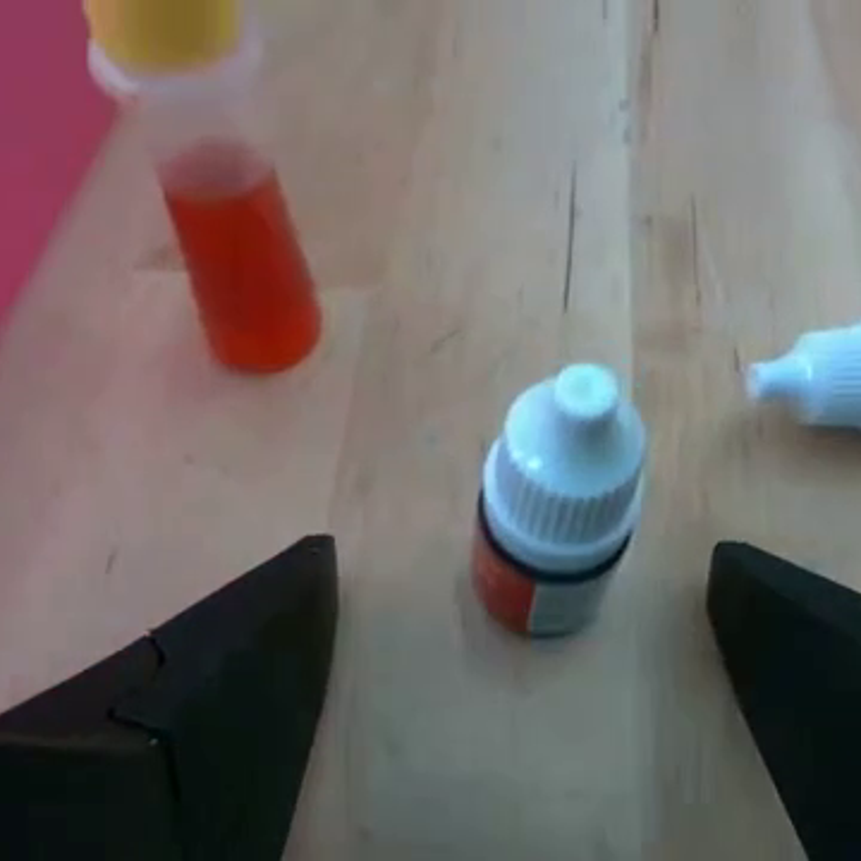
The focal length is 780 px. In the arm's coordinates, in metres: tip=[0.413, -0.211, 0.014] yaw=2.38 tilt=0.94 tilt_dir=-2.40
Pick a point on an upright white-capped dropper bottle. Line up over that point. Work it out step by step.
Upright white-capped dropper bottle: at (558, 508)
Going straight down, the gripper lands at: (528, 572)
Error right in the picture: about -0.002 m
Error up in the picture: about -0.008 m (as if seen from straight overhead; perspective puts the point's pixel above the landing spot)
Picture right, in the arm's axes = (cos(yaw), sin(yaw)) = (cos(2.38), sin(2.38)) = (-0.724, 0.690)
Picture up, in the arm's axes = (-sin(yaw), cos(yaw)) = (-0.690, -0.724)
Move = error right * picture right + error up * picture up = -0.002 * (-0.724, 0.690) + (-0.008) * (-0.690, -0.724) = (0.007, 0.004) m
Goal = tip + move = (0.413, -0.211) + (0.007, 0.004) = (0.420, -0.207) m
Distance to move = sqrt(0.007^2 + 0.004^2) = 0.008 m
Lined up before moving (within 0.02 m)? 0.008 < 0.02, so yes
